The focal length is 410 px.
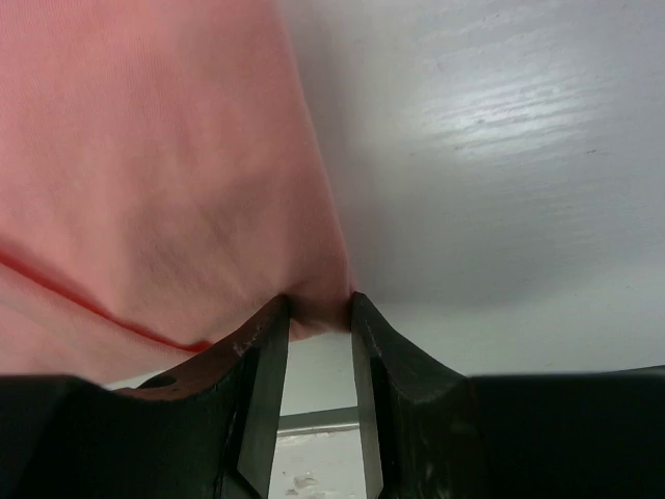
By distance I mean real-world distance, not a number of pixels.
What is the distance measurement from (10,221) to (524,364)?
0.200 m

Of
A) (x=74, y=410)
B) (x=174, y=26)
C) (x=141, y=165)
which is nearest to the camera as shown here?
(x=74, y=410)

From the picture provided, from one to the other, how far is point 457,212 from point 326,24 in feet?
0.228

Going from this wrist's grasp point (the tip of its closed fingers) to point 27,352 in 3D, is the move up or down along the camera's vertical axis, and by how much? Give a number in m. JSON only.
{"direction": "down", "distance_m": 0.023}

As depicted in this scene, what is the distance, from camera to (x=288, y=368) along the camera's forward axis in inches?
6.97

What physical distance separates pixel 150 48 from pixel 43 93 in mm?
37

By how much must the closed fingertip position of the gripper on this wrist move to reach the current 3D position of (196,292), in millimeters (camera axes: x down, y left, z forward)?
(-4, 46, 4)

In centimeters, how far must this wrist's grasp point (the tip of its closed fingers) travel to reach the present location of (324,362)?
3.6

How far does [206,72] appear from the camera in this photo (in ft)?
0.376

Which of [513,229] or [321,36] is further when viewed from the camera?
[513,229]

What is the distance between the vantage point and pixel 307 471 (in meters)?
0.205

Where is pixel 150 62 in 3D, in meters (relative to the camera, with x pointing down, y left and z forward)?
(-0.053, 0.052, 0.114)

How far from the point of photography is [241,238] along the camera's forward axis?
0.142 metres

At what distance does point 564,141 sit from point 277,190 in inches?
3.49

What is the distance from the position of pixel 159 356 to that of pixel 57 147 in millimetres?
87

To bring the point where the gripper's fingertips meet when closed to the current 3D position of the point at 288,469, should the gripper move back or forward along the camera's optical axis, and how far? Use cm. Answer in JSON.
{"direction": "forward", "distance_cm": 5.6}

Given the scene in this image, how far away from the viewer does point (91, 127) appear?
4.89 inches

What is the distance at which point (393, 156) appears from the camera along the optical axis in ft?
0.420

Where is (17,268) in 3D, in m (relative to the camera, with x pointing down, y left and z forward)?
(0.006, 0.118, 0.151)

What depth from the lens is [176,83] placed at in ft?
0.382

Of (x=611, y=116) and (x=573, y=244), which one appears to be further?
(x=573, y=244)

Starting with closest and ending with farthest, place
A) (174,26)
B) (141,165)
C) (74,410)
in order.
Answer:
(74,410) < (174,26) < (141,165)

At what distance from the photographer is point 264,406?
0.323 ft

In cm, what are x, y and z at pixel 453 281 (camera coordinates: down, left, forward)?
(1.0, -4.3, 14.8)

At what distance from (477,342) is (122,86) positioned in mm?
151

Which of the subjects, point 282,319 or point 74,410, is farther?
point 282,319

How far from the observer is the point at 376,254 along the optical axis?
5.73 inches
